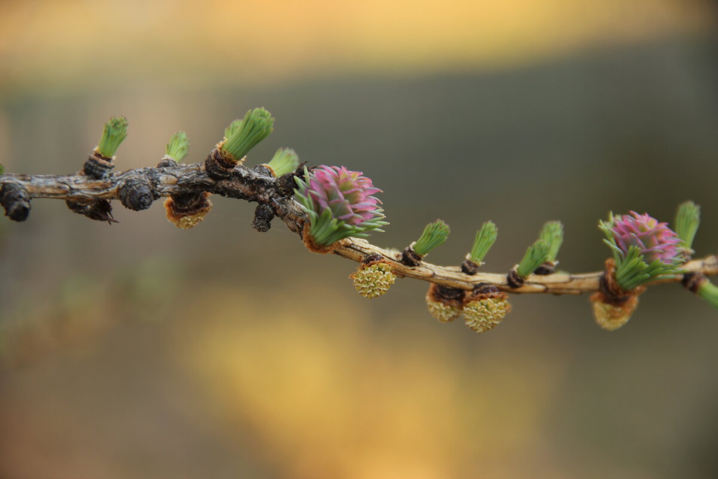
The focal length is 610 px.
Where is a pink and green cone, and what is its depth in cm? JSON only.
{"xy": [338, 204], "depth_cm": 8.4}
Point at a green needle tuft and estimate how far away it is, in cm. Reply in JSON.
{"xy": [248, 133], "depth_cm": 8.6}
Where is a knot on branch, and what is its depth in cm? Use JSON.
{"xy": [93, 209], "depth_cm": 8.9}
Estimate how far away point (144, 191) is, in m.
0.084
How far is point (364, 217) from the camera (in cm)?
8.4
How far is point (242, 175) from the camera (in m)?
0.089
